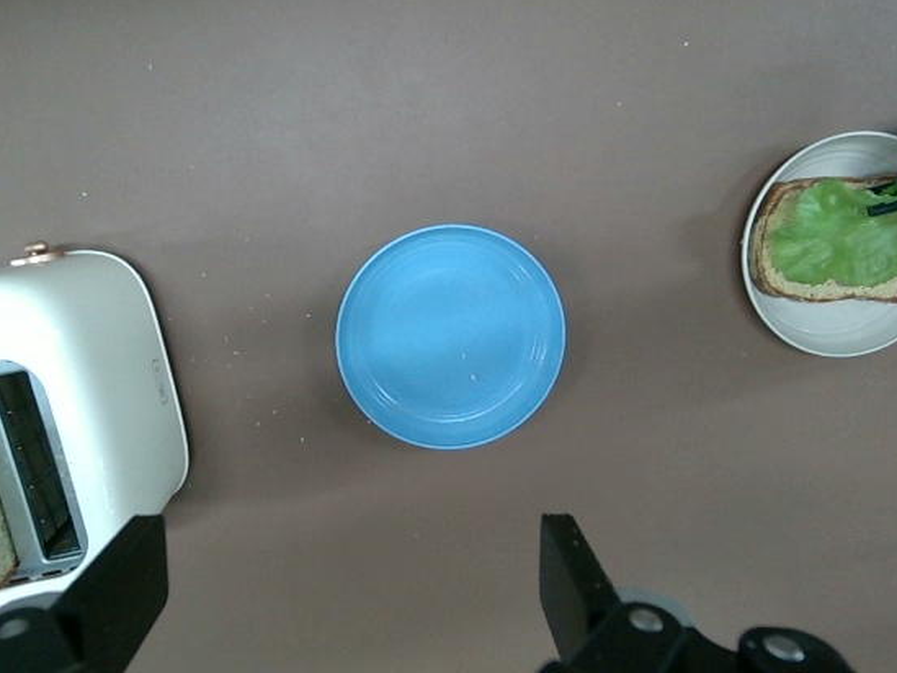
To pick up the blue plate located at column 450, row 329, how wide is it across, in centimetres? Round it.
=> Something like 20 centimetres.
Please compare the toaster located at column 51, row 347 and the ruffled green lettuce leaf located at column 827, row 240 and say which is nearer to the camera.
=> The toaster, by the look of it.
